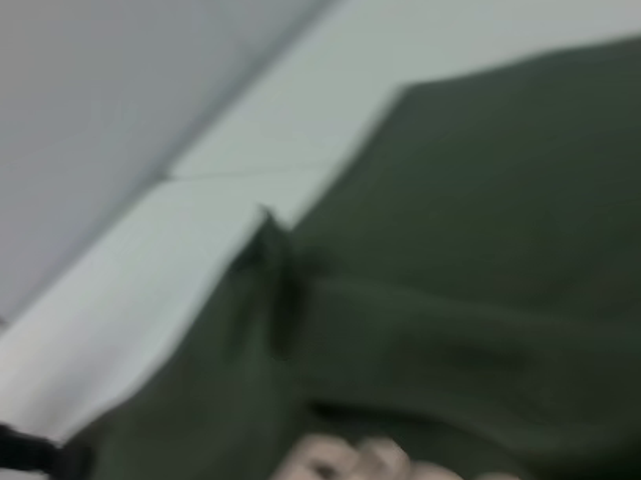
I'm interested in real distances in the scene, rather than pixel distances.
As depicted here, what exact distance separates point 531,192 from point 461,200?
0.166 ft

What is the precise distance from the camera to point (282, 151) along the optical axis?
2.657 feet

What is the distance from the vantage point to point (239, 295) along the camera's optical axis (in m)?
0.627

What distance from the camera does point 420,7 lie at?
0.896 m

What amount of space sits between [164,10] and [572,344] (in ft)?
2.239

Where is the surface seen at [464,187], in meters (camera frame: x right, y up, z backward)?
(0.086, 0.032, -0.571)

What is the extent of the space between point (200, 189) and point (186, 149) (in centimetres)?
13.1

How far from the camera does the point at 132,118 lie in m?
0.957

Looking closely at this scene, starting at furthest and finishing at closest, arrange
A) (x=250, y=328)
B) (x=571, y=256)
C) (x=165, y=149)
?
(x=165, y=149)
(x=250, y=328)
(x=571, y=256)

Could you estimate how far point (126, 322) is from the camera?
2.375ft

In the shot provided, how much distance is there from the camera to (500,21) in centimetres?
75.1

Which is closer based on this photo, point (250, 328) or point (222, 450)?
point (222, 450)

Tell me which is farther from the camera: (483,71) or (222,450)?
(483,71)

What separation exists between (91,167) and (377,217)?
1.393ft

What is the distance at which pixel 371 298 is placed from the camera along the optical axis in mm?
532

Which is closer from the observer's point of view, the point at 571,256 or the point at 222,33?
the point at 571,256

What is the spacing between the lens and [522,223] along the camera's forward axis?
1.656 ft

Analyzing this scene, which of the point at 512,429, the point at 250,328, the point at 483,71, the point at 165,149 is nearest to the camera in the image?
the point at 512,429

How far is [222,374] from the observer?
21.97 inches

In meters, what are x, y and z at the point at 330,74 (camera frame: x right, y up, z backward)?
(0.010, 0.157, -0.897)

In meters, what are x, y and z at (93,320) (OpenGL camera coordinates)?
(-0.182, -0.065, -0.765)

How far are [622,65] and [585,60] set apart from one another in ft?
0.119

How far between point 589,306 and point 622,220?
57 millimetres
